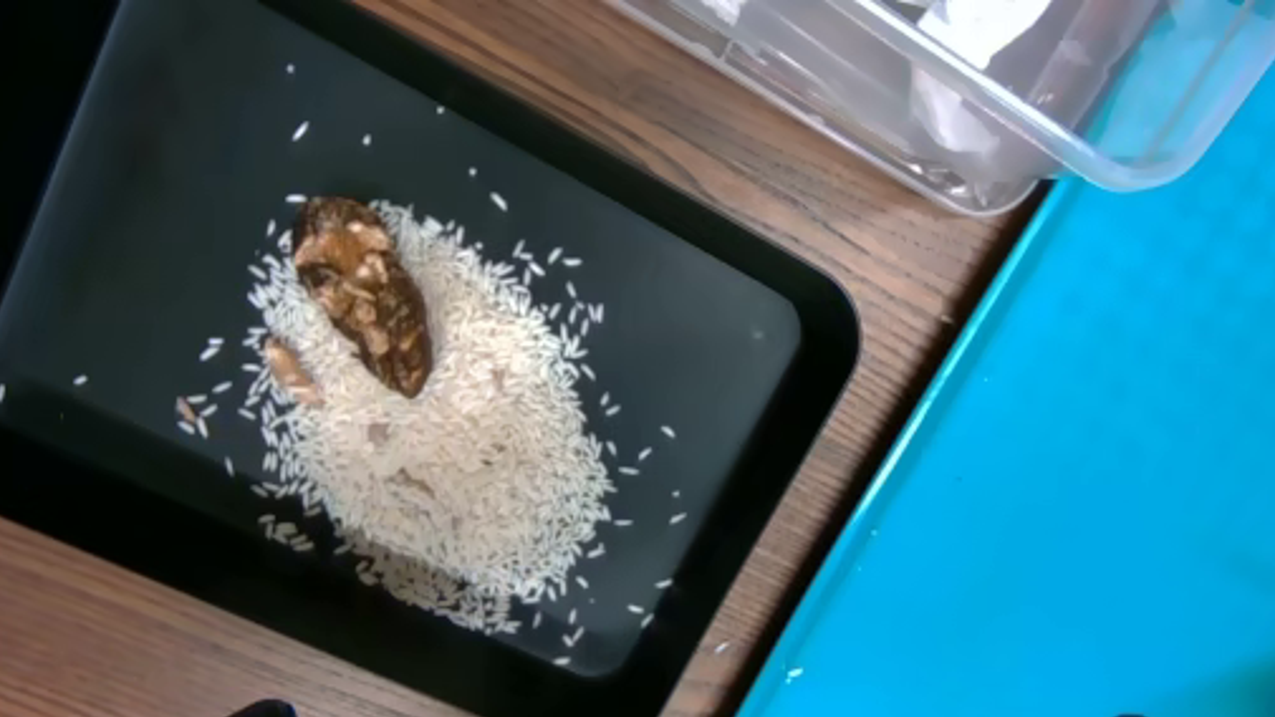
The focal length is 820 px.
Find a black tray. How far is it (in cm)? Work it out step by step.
Position in the image: (725, 541)
Edges: (233, 610), (460, 68)
Apparent size = sqrt((460 - 233)^2 + (610 - 68)^2) = 588 px
Actual size ≈ 20.2 cm
Depth = focal length * actual size / apparent size = 820 * 20.2 / 588 = 28.2 cm
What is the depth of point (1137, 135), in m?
0.22
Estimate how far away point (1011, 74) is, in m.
0.28
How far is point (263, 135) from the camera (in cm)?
26.6
